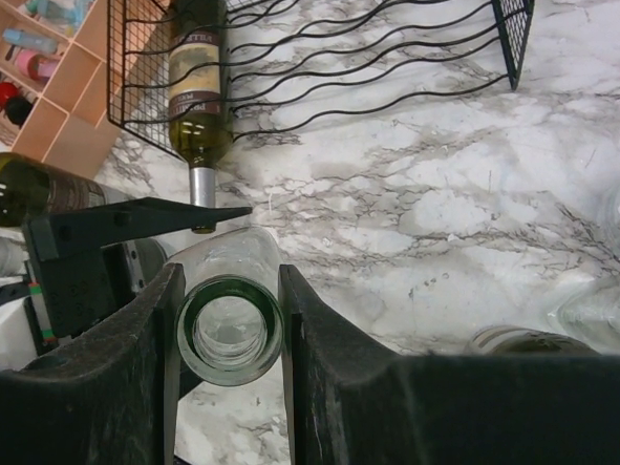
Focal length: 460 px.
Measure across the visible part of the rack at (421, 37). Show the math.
Physical span ≈ 48.2 cm
Edges: (108, 58), (522, 58)
Span in the image = 522 − 108 = 414 px
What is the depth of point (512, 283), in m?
0.409
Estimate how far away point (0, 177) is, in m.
0.409
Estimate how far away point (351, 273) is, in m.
0.468
